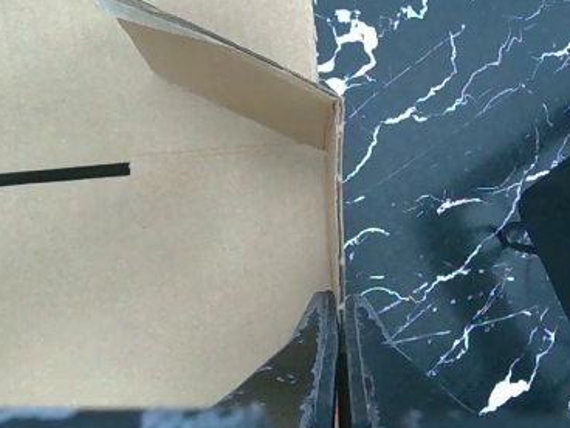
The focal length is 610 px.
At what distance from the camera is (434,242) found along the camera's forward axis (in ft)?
0.953

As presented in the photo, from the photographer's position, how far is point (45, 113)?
0.641 ft

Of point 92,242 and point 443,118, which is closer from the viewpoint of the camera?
point 92,242

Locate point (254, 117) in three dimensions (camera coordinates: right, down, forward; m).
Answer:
(-0.009, -0.030, 0.189)

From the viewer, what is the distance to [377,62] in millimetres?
288

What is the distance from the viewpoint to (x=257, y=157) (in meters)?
0.193

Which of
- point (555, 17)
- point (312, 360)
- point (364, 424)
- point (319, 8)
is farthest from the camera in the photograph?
point (555, 17)

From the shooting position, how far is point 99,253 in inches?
7.76

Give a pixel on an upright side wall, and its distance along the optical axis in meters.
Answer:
(79, 269), 0.199 meters

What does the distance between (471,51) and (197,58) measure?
0.196m

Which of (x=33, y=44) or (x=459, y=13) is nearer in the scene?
(x=33, y=44)

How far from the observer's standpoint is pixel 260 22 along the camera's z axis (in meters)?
0.190

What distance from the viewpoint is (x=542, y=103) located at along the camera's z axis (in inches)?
12.79

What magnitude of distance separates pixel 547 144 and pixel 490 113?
4.2 centimetres

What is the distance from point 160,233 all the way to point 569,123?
0.818 feet

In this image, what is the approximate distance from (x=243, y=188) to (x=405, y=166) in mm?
118

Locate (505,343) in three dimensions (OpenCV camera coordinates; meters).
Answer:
(0.113, 0.067, 0.301)

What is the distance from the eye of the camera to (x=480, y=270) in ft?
0.981
